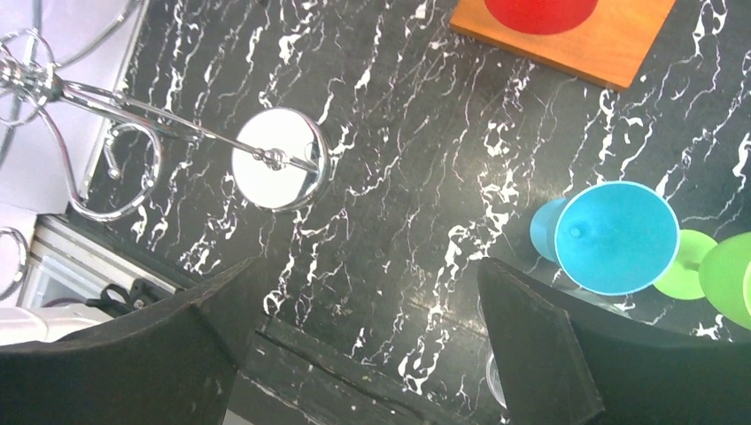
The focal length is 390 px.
the wooden block located at <600, 49> forward offset from the jaw tips along the gripper's axis (millimeters) ... 320
L/R of the wooden block located at <600, 49> w.r.t. gripper ... right
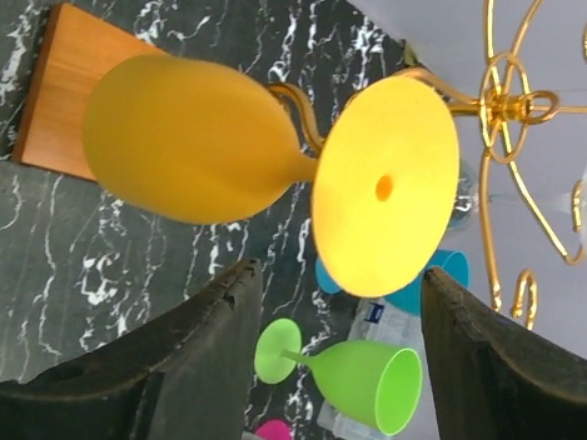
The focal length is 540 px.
the wooden block located at <89, 45> forward offset from the jaw tips along the gripper's axis (millimeters) ... 272
L/R of the wooden block located at <89, 45> w.r.t. gripper ... left
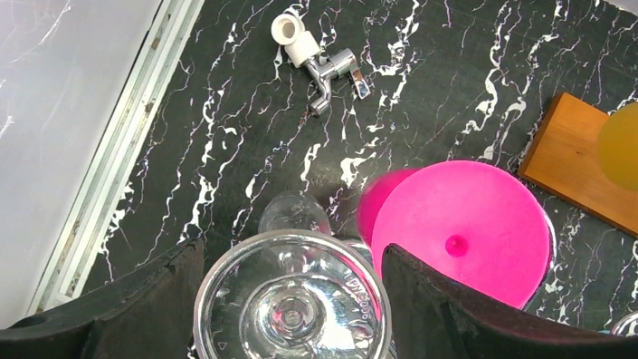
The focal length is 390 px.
the small tap fitting located at <290, 33> forward offset from the jaw tips along the gripper's axis (millimeters) ... 373
L/R of the small metal tap located at <340, 65> w.r.t. gripper ... right
